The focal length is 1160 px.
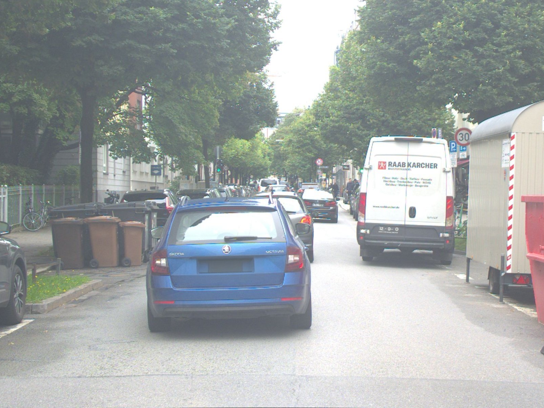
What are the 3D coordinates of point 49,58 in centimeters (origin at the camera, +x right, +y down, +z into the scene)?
(-490, -318, 2552)

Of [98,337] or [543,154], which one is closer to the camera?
[98,337]

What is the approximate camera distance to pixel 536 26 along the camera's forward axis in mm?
28090

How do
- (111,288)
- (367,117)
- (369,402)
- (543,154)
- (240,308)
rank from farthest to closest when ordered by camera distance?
(367,117) → (111,288) → (543,154) → (240,308) → (369,402)

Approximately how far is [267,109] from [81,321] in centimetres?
5420

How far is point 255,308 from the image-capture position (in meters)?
11.3

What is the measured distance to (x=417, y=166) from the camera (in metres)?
23.7

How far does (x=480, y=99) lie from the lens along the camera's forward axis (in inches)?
1126

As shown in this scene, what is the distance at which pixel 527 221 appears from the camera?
637 inches

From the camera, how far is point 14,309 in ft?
43.2

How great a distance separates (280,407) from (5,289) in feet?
17.4

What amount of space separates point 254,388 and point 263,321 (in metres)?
2.55

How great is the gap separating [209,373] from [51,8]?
1230cm

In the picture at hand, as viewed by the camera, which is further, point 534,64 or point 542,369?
point 534,64

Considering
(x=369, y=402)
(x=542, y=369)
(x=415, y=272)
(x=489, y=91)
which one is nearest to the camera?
(x=369, y=402)

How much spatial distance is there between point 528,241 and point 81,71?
1430 centimetres

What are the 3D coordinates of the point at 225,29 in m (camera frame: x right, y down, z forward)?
(-1.06, -3.94, 26.51)

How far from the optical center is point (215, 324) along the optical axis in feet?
38.4

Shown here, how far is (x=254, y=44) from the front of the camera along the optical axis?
28927mm

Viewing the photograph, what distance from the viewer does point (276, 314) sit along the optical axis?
1143cm

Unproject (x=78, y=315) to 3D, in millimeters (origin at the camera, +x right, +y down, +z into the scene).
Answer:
(-2410, 1375, 14467)

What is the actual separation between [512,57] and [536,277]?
13323 millimetres

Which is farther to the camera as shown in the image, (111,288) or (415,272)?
(415,272)
